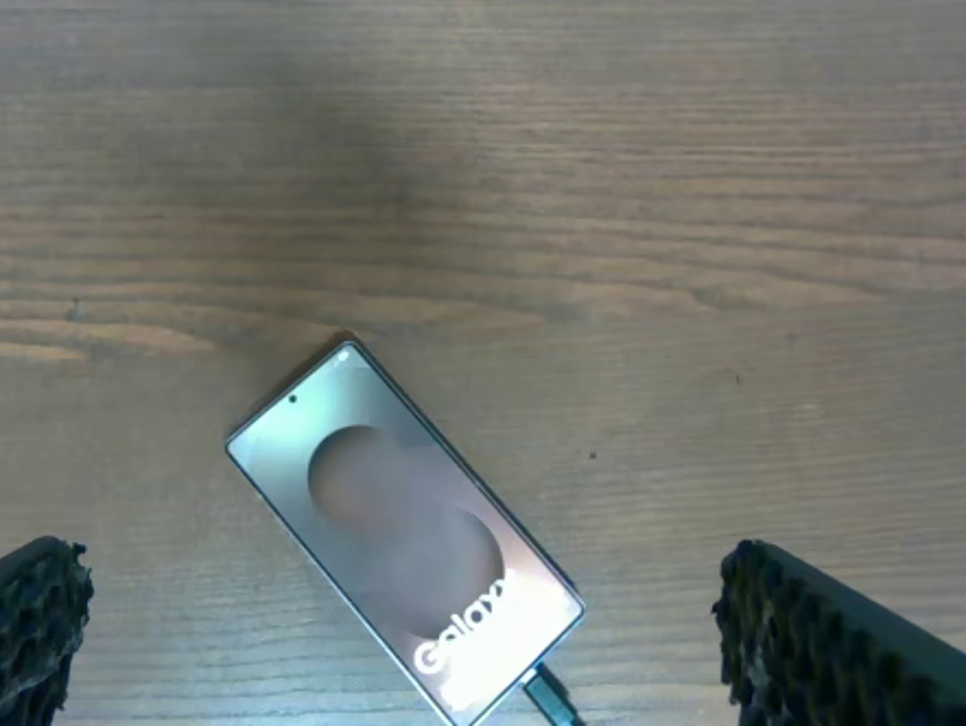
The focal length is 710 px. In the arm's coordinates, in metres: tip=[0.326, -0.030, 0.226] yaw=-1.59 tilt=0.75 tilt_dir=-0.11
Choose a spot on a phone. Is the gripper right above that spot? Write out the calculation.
Phone: pixel (464, 602)
Going straight down, the gripper lands at: (361, 556)
Gap right in the picture: about 0.045 m
Gap up in the picture: about -0.019 m
Picture right, in the arm's axes = (cos(yaw), sin(yaw)) = (cos(-1.59), sin(-1.59)) = (-0.019, -1.000)
Picture up, in the arm's axes = (-sin(yaw), cos(yaw)) = (1.000, -0.019)
Move = gap right * picture right + gap up * picture up = 0.045 * (-0.019, -1.000) + (-0.019) * (1.000, -0.019) = (-0.020, -0.045) m
Goal = tip + move = (0.326, -0.030) + (-0.020, -0.045) = (0.306, -0.075) m
Distance to move = sqrt((-0.020)^2 + (-0.045)^2) = 0.049 m
Lined up (within 0.02 m)? 0.049 >= 0.02, so no
